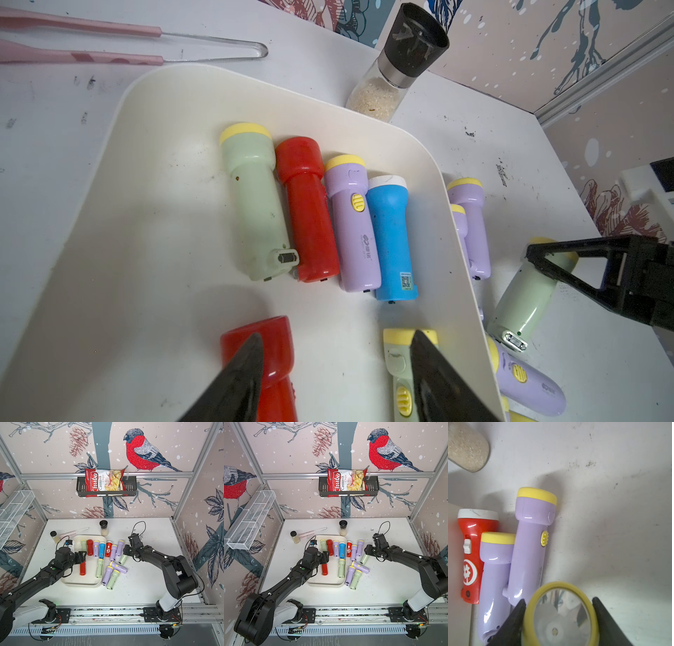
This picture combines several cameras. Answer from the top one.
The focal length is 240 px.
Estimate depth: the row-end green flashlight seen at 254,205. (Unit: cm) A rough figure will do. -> 19 cm
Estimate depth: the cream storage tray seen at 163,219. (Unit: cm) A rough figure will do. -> 19 cm
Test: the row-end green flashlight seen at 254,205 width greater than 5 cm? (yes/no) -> no
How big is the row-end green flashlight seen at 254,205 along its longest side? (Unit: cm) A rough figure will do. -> 12 cm
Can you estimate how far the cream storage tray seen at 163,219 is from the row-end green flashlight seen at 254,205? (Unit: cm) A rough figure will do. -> 7 cm
